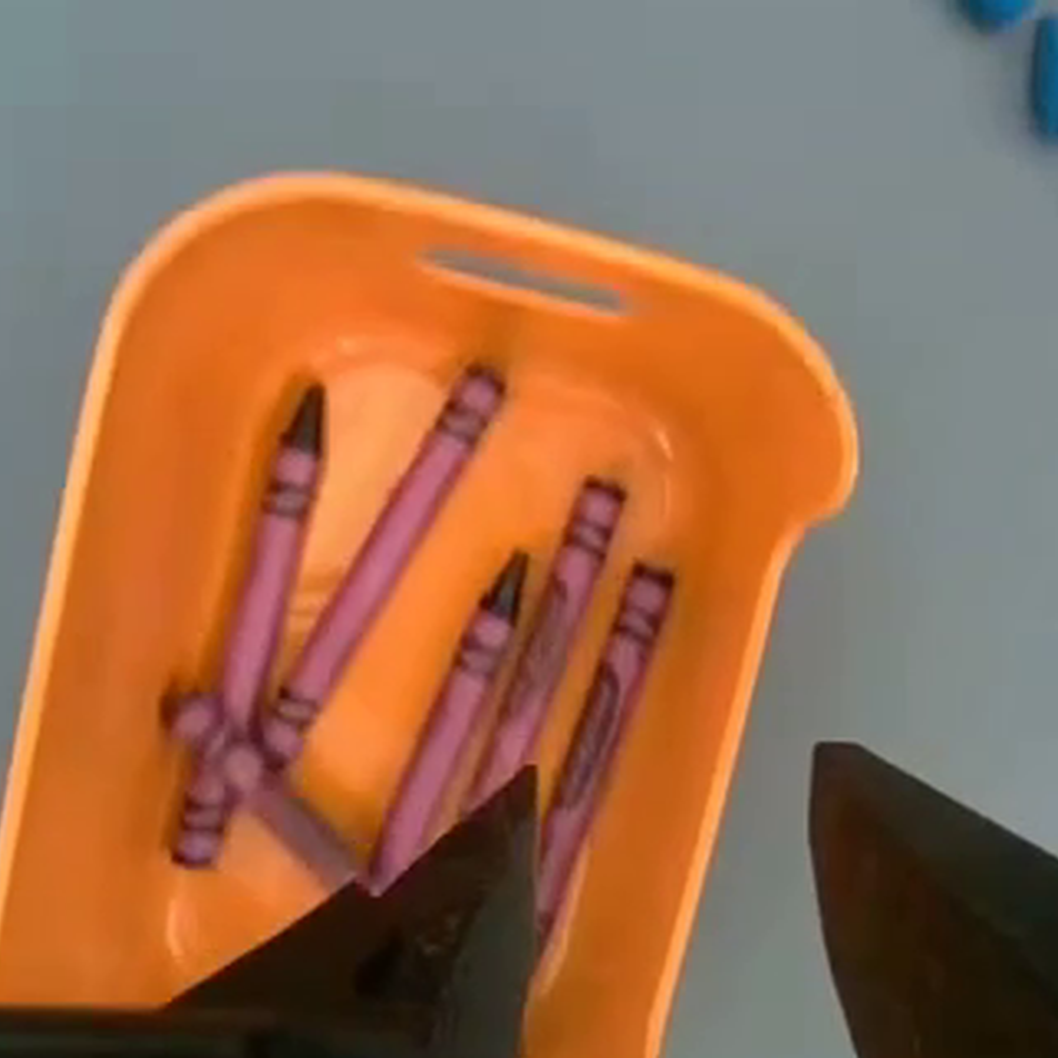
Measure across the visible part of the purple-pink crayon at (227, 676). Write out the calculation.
Real size: about 8.6 cm
Edge pixels: (178, 863), (301, 397)
Size in pixels = sqrt((301 - 178)^2 + (863 - 397)^2) = 482 px
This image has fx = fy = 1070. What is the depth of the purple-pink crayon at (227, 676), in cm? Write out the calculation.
Distance = focal length * real size / size in pixels = 1070 * 8.6 / 482 = 19.1 cm
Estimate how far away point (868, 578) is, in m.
0.215
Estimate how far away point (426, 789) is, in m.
0.199
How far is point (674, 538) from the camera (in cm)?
20.0
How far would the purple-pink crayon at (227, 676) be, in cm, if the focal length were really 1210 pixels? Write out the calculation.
Distance = focal length * real size / size in pixels = 1210 * 8.6 / 482 = 21.6 cm
